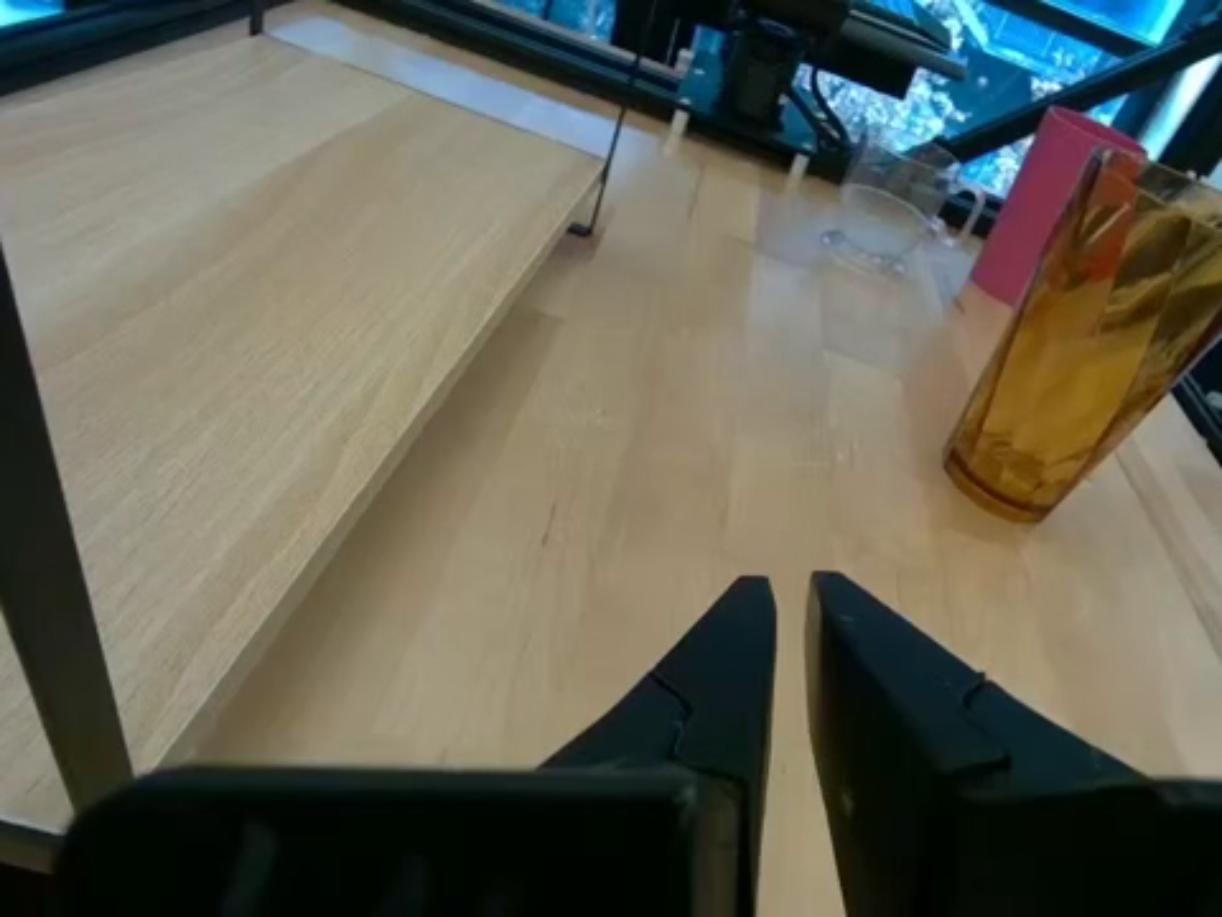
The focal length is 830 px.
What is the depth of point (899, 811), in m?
0.067
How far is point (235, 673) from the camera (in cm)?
18.0
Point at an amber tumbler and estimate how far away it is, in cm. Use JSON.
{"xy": [1162, 258], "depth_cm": 31.9}
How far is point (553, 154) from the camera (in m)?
0.452
